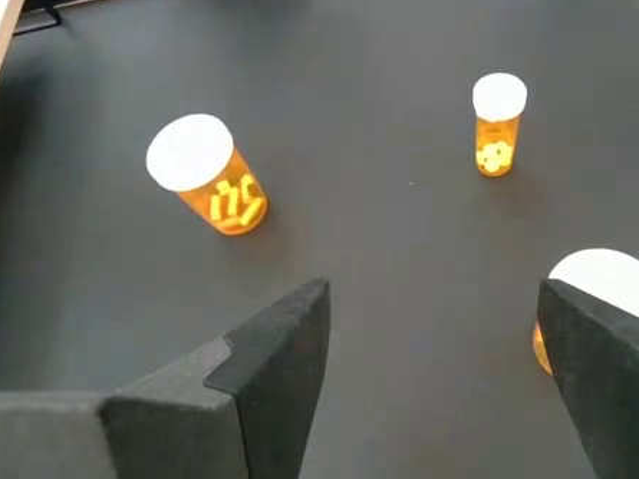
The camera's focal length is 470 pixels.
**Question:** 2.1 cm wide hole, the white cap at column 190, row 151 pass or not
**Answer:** no

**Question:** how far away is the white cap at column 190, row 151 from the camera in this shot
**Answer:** 244 mm

